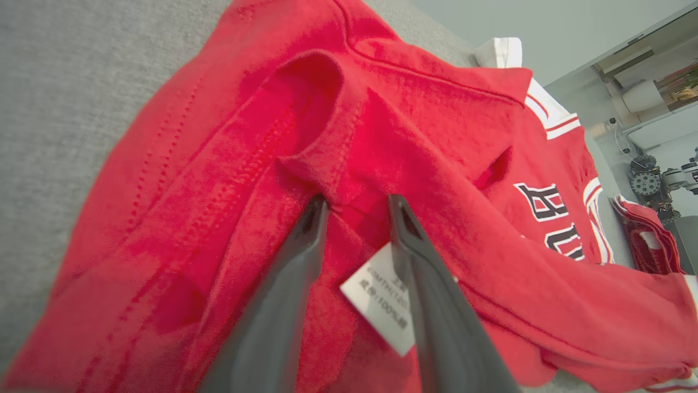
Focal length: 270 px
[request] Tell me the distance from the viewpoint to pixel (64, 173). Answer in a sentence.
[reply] The camera sees pixel (64, 173) at a depth of 69mm.
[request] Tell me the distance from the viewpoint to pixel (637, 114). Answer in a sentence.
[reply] The camera sees pixel (637, 114) at a depth of 2763mm.
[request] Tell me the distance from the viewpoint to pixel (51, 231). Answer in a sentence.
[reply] The camera sees pixel (51, 231) at a depth of 64mm.
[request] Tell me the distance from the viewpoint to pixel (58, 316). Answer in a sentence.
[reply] The camera sees pixel (58, 316) at a depth of 61mm.
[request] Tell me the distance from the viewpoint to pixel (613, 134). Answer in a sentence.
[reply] The camera sees pixel (613, 134) at a depth of 2326mm.
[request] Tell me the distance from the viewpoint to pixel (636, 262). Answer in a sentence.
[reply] The camera sees pixel (636, 262) at a depth of 311mm.
